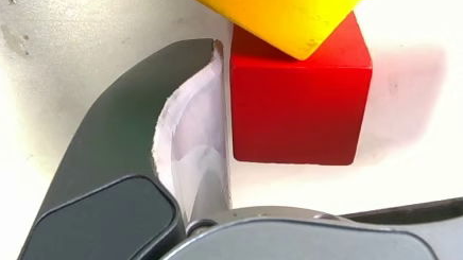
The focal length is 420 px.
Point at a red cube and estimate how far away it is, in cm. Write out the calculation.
Pixel: (296, 108)
Endpoints: (230, 89), (369, 89)
Size in pixels = 369 - 230 = 139 px
Physical size ≈ 3.9 cm
Distance from the camera = focal length · physical size / size in pixels = 420 · 3.9 / 139 = 11.8 cm
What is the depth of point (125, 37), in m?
0.162
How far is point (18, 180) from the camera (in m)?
0.225
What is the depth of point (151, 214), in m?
0.067
